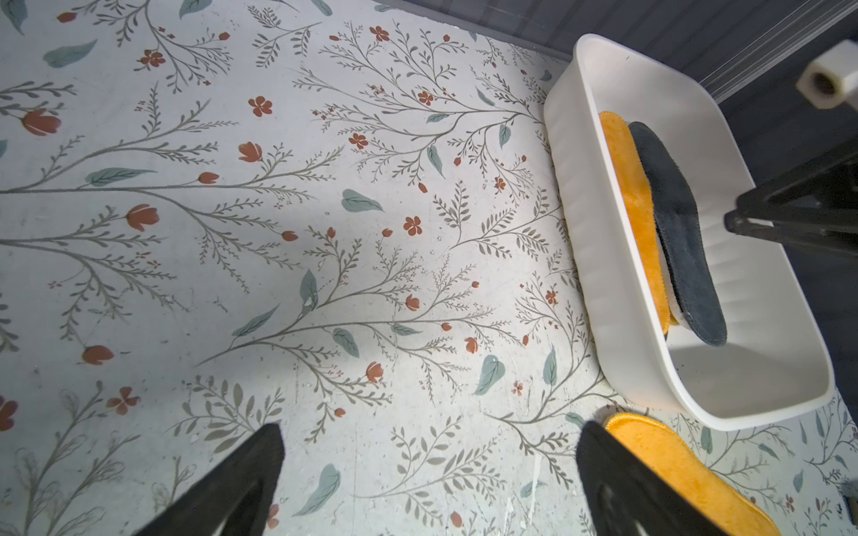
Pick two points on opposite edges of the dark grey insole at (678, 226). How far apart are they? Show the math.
True size ≈ 24.5 cm
Edge pixels: (653, 133), (710, 344)
Size in pixels = √((710 - 653)² + (344 - 133)²) = 219 px
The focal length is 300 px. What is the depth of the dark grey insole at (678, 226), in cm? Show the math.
Depth = focal length × true size / size in pixels = 300 × 24.5 / 219 = 33.6 cm
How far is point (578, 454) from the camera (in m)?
0.10
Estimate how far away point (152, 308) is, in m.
0.17
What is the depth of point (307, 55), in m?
0.26
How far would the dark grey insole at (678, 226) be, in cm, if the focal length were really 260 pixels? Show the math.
Depth = focal length × true size / size in pixels = 260 × 24.5 / 219 = 29.1 cm
